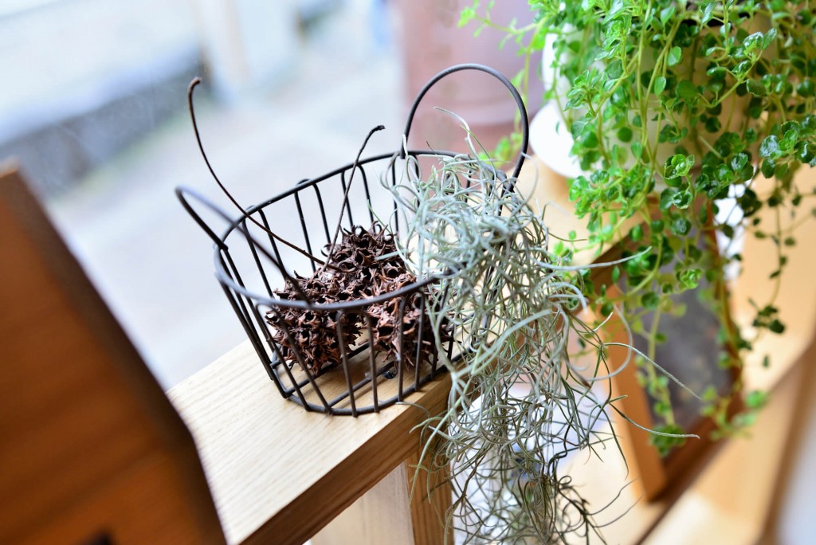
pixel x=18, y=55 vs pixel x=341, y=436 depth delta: 0.051 metres
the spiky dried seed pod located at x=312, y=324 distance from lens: 0.332 metres
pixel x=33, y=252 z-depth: 0.227 metres
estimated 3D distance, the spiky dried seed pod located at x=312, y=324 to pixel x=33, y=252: 0.120 metres
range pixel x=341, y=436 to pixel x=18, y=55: 0.198 metres
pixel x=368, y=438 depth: 0.332 metres
